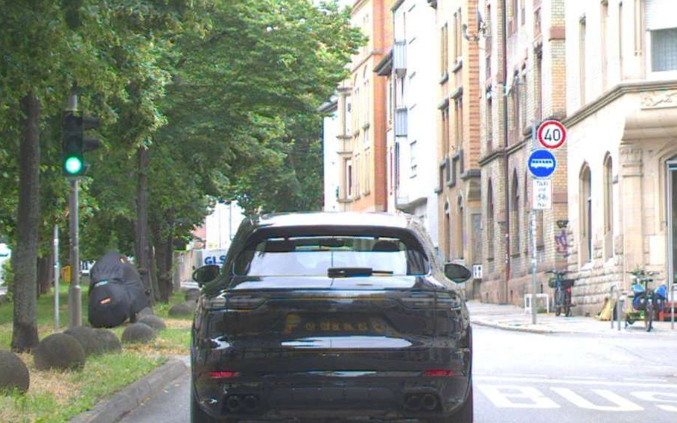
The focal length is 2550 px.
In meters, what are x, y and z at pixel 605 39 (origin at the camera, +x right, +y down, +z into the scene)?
(6.29, -4.01, 59.96)

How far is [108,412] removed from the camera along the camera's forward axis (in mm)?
19648

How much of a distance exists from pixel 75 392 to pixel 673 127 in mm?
34452

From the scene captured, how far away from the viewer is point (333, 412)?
16.8 metres

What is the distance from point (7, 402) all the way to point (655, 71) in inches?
1394

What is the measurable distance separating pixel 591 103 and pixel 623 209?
5.43 metres

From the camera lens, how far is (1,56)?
843 inches

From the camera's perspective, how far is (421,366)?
1673 centimetres

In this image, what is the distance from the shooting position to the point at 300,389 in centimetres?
1670

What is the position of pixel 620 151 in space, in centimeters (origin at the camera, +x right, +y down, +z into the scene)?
(629, -133, 5689)

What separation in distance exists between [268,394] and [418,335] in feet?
3.52

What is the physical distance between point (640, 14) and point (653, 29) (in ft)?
3.89

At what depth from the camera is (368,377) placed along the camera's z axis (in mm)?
16687

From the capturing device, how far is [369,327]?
16.8m

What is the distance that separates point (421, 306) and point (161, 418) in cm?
469

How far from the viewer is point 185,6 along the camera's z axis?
2744cm

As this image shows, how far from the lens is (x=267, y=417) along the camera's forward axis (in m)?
17.0

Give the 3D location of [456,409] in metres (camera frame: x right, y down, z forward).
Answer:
(0.78, 1.30, 16.95)
